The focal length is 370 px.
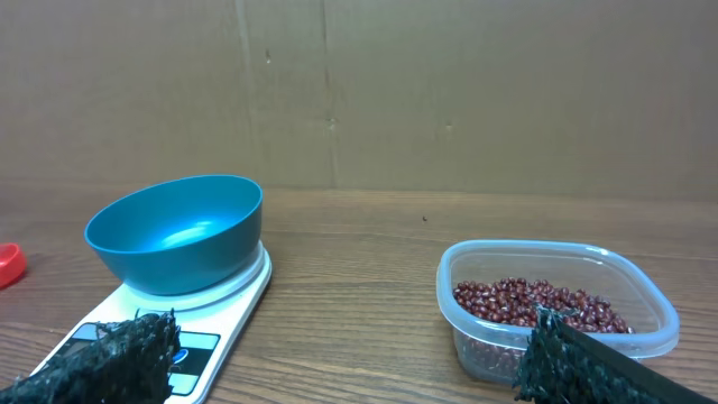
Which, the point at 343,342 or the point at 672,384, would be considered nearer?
the point at 672,384

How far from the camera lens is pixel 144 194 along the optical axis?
1.360 ft

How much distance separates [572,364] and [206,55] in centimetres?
65.7

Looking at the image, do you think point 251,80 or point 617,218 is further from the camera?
point 251,80

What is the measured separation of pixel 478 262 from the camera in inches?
13.17

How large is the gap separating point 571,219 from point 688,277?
145mm

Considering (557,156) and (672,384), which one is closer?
(672,384)

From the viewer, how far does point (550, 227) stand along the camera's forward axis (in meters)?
0.49

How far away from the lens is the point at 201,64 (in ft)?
1.99

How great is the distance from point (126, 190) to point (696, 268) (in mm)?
873

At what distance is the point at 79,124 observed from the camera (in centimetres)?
69.9

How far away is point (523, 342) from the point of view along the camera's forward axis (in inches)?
9.22

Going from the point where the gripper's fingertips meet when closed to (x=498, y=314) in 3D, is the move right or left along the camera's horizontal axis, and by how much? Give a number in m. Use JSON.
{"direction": "right", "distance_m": 0.114}

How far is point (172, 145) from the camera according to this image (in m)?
0.68

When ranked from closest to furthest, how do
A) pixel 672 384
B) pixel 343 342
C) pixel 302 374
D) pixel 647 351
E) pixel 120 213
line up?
pixel 672 384 → pixel 647 351 → pixel 302 374 → pixel 343 342 → pixel 120 213

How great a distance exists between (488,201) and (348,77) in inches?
11.54

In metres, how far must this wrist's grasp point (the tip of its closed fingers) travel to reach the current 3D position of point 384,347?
0.25

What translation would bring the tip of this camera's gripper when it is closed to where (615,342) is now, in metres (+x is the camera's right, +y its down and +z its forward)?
(0.162, 0.054, 0.130)

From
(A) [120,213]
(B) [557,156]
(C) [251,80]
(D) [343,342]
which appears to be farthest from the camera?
(C) [251,80]

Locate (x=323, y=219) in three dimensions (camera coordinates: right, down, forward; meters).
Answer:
(-0.048, 0.028, 0.547)

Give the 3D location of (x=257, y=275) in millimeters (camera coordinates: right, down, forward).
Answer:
(-104, 80, 386)

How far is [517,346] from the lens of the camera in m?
0.23

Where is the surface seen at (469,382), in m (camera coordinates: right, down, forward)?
(0.089, 0.143, 0.285)

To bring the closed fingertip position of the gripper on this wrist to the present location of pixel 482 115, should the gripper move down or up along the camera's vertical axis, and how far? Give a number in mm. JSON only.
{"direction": "up", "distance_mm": 164}

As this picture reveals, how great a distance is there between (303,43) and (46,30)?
469 mm

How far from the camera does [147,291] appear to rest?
330 mm

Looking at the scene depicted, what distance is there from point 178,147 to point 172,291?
430 millimetres
